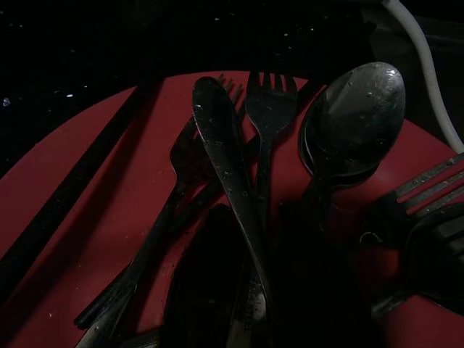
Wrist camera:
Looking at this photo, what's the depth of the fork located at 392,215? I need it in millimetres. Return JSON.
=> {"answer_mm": 116}
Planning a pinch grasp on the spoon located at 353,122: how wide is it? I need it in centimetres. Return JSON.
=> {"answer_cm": 3.6}
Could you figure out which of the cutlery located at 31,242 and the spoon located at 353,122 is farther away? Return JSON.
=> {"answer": "spoon"}
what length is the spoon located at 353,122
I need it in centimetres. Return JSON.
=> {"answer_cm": 6.0}
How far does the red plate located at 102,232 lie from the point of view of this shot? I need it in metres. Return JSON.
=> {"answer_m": 0.114}
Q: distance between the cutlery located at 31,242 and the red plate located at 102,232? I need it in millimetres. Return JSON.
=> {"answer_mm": 23}
